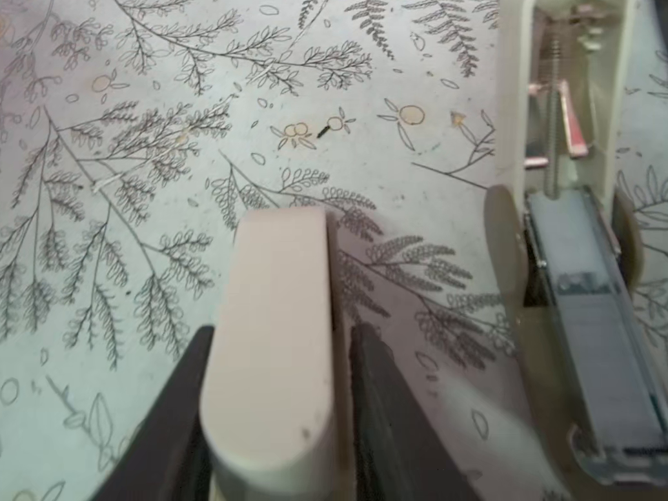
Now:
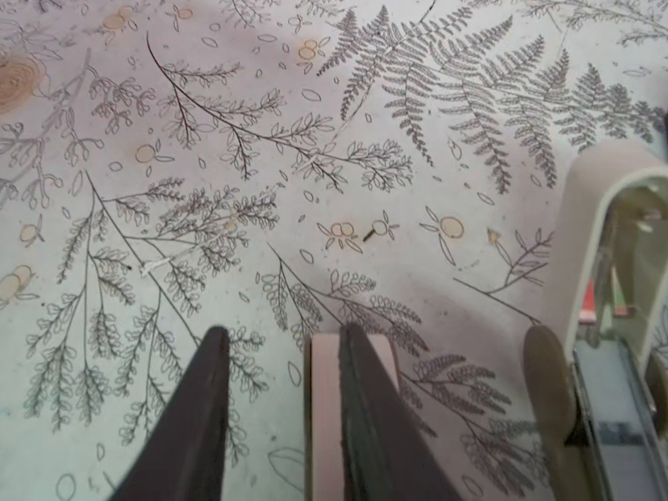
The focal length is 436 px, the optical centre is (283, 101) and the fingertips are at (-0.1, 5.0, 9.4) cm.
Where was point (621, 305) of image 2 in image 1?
[576, 142]
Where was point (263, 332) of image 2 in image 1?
[210, 232]
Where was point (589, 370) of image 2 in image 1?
[545, 221]
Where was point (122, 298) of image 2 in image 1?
[72, 215]
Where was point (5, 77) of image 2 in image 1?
out of view
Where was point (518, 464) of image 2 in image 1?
[478, 337]
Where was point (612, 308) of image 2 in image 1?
[569, 150]
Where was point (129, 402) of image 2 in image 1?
[74, 309]
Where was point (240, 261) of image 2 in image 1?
[190, 169]
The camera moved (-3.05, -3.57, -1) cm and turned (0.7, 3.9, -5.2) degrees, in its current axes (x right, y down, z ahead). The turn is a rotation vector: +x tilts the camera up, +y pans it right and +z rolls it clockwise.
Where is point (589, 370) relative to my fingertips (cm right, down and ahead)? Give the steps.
In image 1: (545, 221)
Lens distortion: small
Corrected for the turn = (545, 221) rotated by (-0.7, -3.9, 5.2) degrees = (495, 243)
Parallax in y = 243 - 370 = -127 px
Pixels from centre = 243 - 101 = 142 px
Depth = (focal length * move down - pixels from centre * move ahead) / parallax = (436 * (-3.57) - 142 * (-1)) / (-127) = (-1556.52 - (-142)) / (-127) = -1414.52 / (-127) = 11.1 cm
Right of the camera ≈ 7.8 cm
Down from the camera ≈ 6.4 cm
Offset = (right, down, depth) - fingertips = (7.8, 6.4, 11.1) - (-0.1, 5.0, 9.4) = (7.9, 1.4, 1.7) cm
Is that point where the fingertips would close? no
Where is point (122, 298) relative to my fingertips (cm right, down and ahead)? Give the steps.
In image 1: (72, 215)
Lens distortion: small
Corrected for the turn = (72, 215) rotated by (-0.7, -3.9, 5.2) degrees = (23, 203)
Parallax in x = 23 - 122 = -99 px
Pixels from centre = 23 - 283 = -260 px
Depth = (focal length * move right - pixels from centre * move ahead) / parallax = (436 * (-3.05) - (-260) * (-1)) / (-99) = (-1329.8 - 260) / (-99) = -1589.8 / (-99) = 16.1 cm
Right of the camera ≈ -6.0 cm
Down from the camera ≈ 6.8 cm
Offset = (right, down, depth) - fingertips = (-6.0, 6.8, 16.1) - (-0.1, 5.0, 9.4) = (-5.9, 1.8, 6.7) cm
Is that point where the fingertips would close? no
